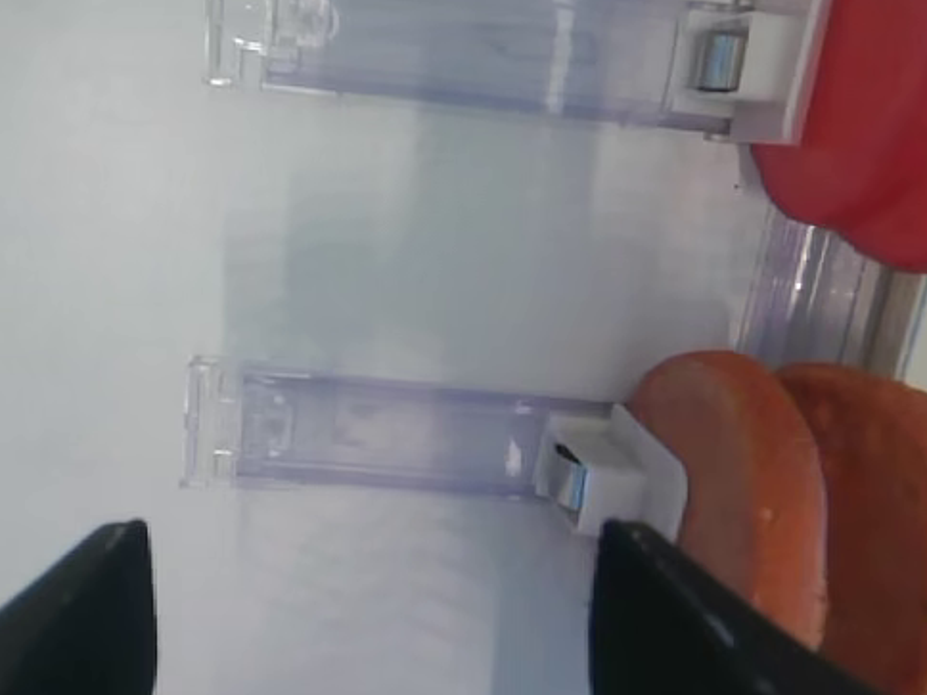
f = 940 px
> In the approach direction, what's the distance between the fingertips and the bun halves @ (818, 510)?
Roughly 0.068 m.
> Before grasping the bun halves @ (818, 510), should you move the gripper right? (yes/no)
Yes.
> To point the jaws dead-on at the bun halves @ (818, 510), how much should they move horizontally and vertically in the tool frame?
Right: 0.094 m, down: 0.035 m.
